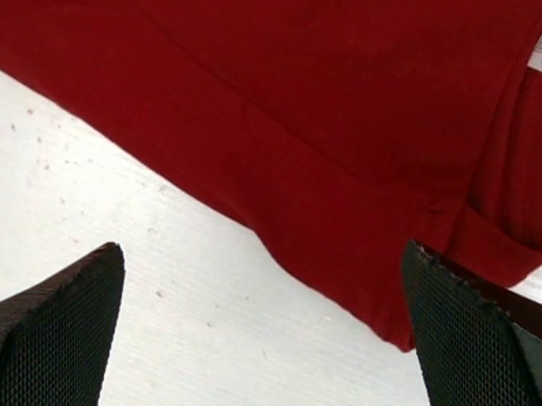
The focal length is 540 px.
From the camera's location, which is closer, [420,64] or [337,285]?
[420,64]

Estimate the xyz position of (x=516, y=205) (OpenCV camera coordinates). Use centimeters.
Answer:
(10.4, 0.1, 22.8)

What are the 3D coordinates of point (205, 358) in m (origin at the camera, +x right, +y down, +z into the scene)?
(-0.036, 0.085, 0.298)

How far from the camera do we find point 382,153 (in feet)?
0.788

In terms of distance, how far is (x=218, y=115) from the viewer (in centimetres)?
25.7

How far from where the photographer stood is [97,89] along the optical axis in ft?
0.890

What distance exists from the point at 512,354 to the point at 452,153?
15.6cm

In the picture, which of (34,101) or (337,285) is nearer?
(337,285)

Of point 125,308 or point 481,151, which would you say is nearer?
point 481,151

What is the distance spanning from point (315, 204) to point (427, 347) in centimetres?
12.6

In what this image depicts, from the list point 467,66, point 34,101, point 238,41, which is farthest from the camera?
point 34,101

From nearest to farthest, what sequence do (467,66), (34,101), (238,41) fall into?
(467,66)
(238,41)
(34,101)

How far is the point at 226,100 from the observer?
0.833 ft

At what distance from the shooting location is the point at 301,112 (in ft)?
0.806

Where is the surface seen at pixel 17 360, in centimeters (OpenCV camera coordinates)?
(-4.2, 2.6, 8.8)

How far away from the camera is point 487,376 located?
9.8 cm

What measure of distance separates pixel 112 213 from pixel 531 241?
0.207 m

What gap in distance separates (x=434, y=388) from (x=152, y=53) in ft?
0.653

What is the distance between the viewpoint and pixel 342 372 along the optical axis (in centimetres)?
27.6

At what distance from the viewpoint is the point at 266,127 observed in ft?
0.827

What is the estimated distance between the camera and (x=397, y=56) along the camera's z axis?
0.228 metres

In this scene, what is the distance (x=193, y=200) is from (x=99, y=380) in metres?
0.152

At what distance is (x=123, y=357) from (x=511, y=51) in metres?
0.257
